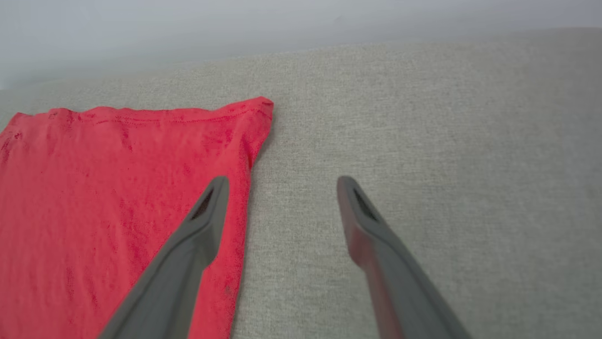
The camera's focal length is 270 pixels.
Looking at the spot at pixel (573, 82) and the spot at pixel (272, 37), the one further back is the spot at pixel (272, 37).
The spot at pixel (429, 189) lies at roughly twenty centimetres from the camera.
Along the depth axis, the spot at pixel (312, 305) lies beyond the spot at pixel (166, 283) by eleven centimetres.
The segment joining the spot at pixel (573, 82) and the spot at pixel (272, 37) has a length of thirty-seven centimetres.
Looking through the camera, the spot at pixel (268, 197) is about twenty-one centimetres away.
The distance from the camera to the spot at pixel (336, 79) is twenty-five centimetres.
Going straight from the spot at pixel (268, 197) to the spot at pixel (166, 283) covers fourteen centimetres.
